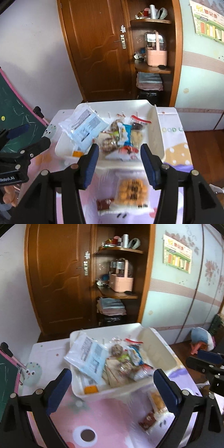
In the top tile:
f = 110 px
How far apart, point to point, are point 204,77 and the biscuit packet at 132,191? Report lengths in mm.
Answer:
~953 mm
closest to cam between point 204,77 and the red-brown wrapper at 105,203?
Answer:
Should be the red-brown wrapper at 105,203.
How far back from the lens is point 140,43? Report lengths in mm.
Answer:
Maybe 1064 mm.
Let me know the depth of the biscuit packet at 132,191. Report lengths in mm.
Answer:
I'd say 197 mm.
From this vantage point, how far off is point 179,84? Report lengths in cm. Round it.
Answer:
It's 71 cm away.
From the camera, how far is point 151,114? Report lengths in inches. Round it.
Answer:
Roughly 16 in.
